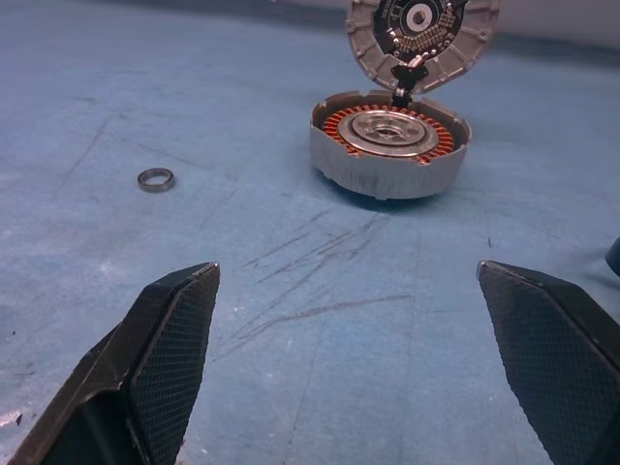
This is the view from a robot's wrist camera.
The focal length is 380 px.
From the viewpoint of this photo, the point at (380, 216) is 8.0 inches away.
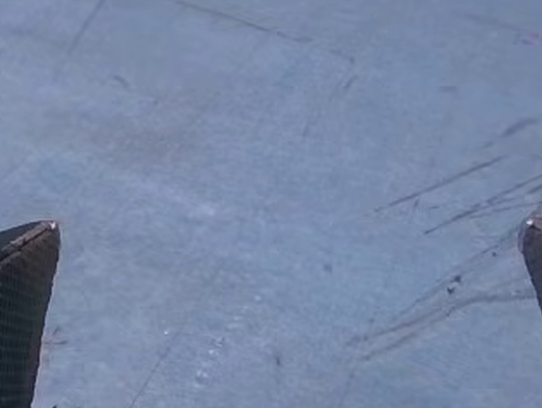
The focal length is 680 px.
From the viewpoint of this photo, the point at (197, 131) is 7.9 inches away.
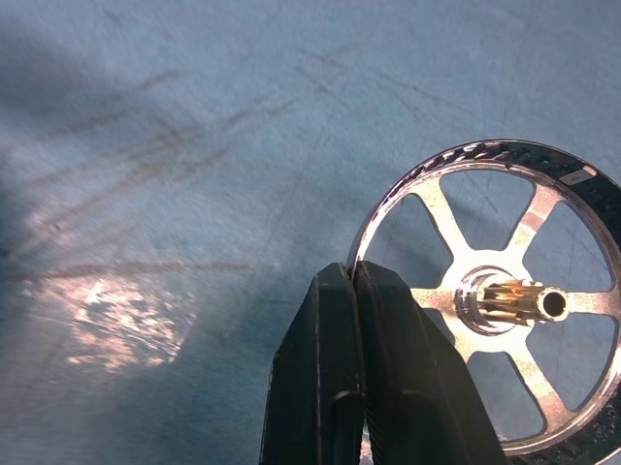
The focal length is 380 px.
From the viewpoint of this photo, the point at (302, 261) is 5.1 inches away.
